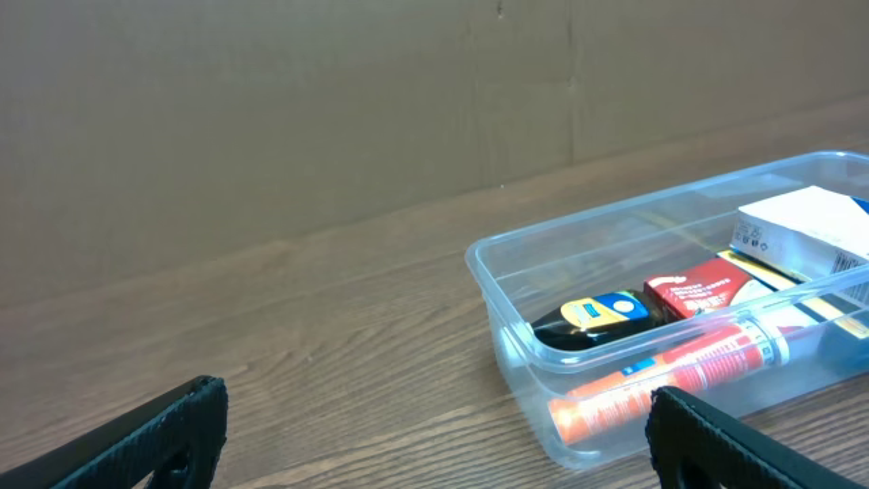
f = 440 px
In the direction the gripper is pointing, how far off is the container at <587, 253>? Approx. 0.225 m.
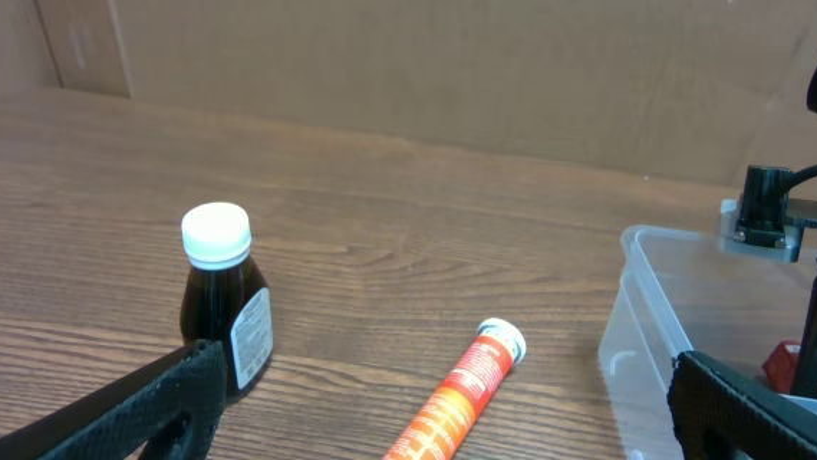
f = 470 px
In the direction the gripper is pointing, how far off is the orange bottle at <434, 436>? Approx. 0.084 m.
